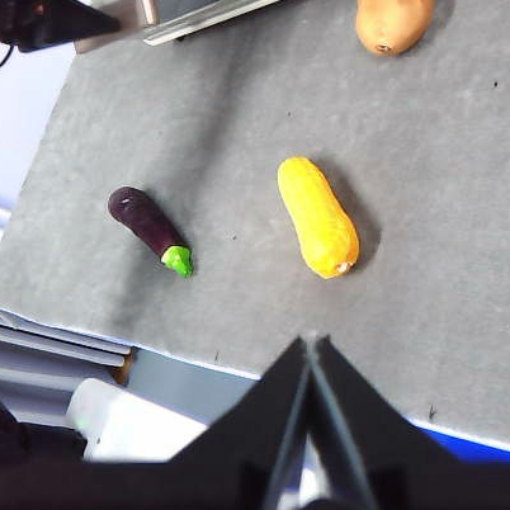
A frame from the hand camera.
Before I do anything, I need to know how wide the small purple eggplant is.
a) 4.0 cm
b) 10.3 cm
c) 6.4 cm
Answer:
a)
